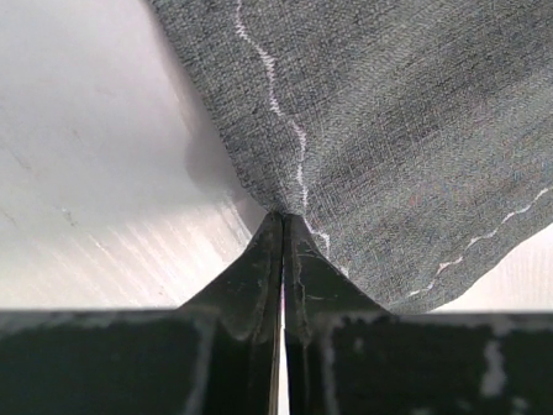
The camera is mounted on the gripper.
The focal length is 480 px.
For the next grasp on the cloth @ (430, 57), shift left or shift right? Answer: right
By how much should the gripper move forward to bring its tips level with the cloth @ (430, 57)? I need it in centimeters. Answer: 4.9
